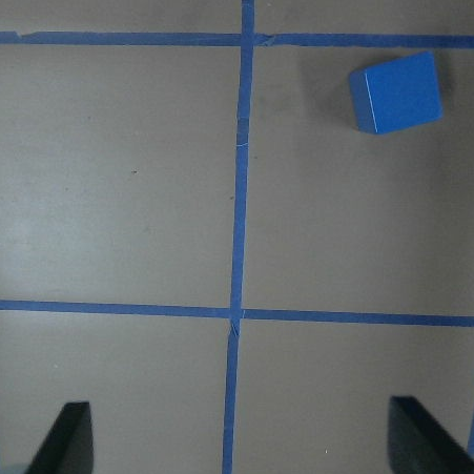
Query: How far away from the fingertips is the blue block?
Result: I estimate 28.1 centimeters.
